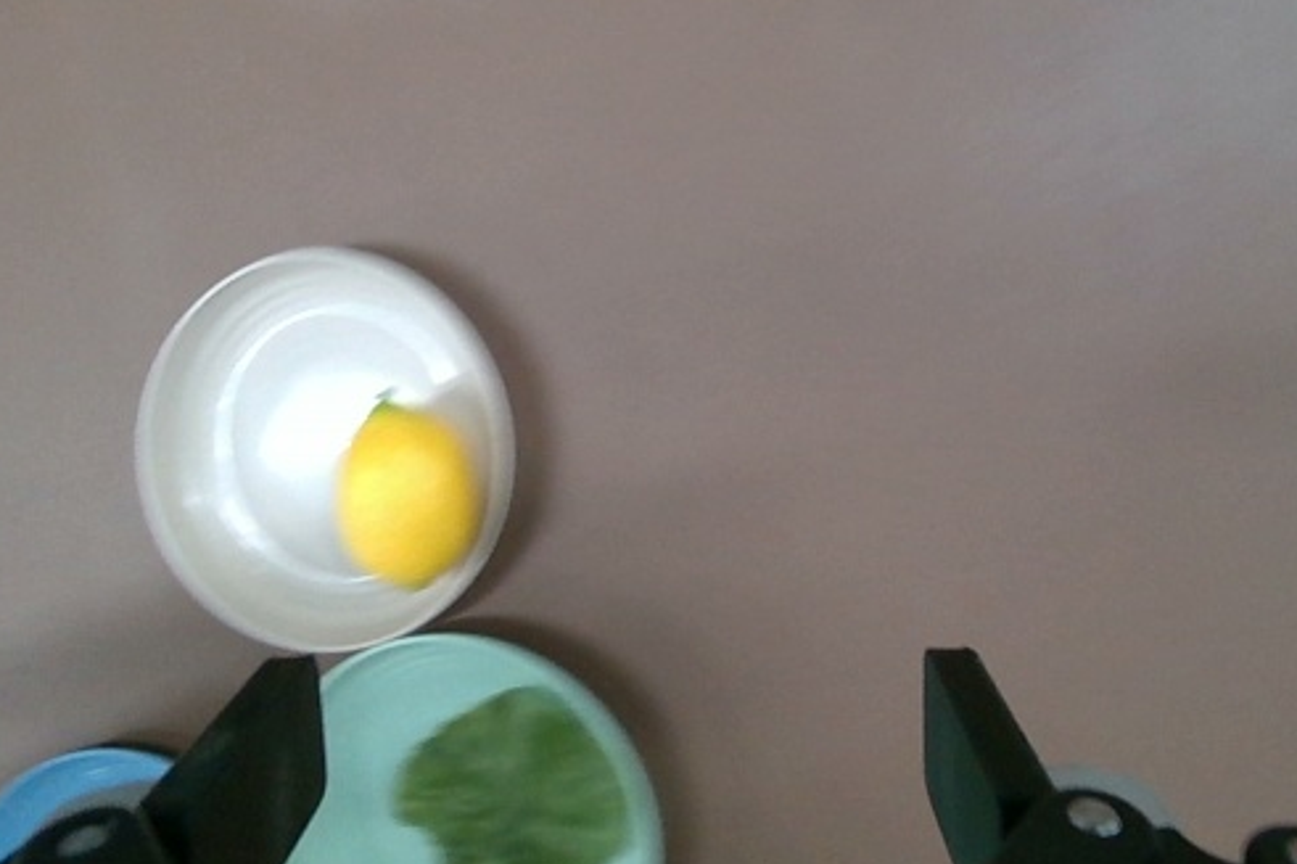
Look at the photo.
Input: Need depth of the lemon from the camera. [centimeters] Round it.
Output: About 45 cm from the camera.
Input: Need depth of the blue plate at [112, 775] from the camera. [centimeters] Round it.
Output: About 54 cm from the camera.
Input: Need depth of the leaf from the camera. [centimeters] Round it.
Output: About 50 cm from the camera.
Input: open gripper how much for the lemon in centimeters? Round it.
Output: About 7 cm across.
